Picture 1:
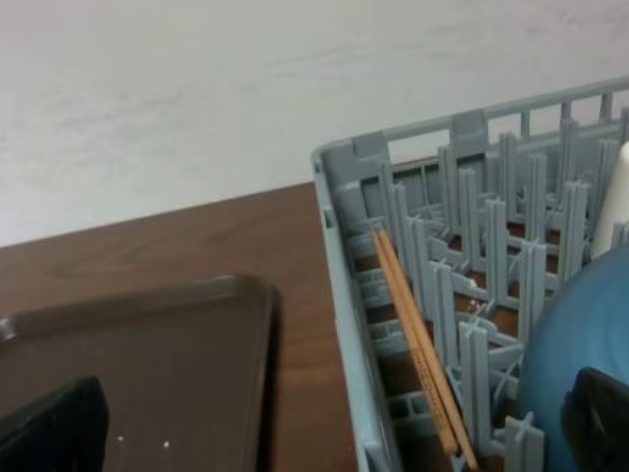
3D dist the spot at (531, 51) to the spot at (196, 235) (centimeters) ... 45.7
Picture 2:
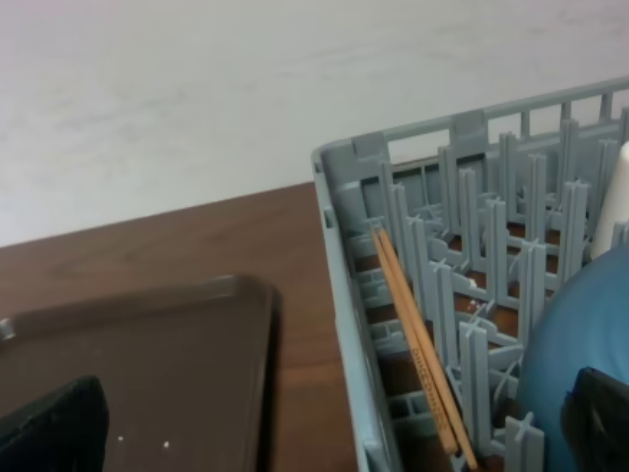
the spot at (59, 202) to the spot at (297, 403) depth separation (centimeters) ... 31.9
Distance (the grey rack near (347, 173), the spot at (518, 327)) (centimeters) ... 21.8
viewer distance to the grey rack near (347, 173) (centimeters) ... 44.5
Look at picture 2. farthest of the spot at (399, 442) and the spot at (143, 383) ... spot at (143, 383)
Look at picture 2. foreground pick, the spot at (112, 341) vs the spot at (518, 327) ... spot at (518, 327)
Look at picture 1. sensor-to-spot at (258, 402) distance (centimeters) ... 31.0
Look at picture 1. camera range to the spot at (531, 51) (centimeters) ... 55.0
